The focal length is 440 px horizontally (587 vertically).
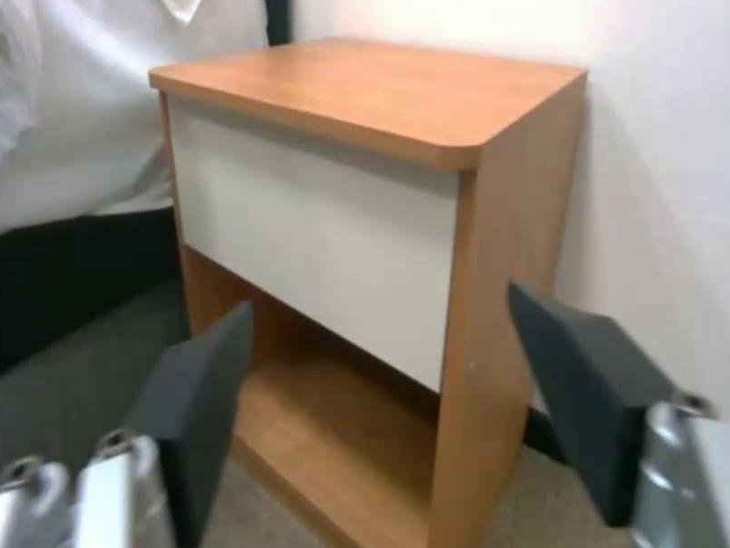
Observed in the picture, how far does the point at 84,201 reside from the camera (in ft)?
1.646

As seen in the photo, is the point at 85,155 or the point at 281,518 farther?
the point at 281,518

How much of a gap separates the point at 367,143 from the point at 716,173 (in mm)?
449

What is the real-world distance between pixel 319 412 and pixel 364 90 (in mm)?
383

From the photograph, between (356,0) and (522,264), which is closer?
(522,264)

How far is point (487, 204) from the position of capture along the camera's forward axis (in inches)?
14.20

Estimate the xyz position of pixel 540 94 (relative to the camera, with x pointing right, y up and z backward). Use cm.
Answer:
(17.7, 13.7, -45.0)

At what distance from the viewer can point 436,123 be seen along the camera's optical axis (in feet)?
1.198

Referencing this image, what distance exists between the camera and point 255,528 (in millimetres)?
631

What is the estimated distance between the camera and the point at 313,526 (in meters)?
0.602

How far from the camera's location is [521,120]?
38.7 centimetres

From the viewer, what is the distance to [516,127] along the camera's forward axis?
0.380 m

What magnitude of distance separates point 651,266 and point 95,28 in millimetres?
740

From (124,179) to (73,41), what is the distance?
5.15 inches

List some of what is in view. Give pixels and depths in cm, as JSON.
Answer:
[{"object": "table", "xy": [366, 113], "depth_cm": 38.3}]

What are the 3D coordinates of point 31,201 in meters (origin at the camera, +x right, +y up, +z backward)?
(-0.352, 0.057, -0.441)

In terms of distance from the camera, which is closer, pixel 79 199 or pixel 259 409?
pixel 79 199

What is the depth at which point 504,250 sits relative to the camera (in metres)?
0.428
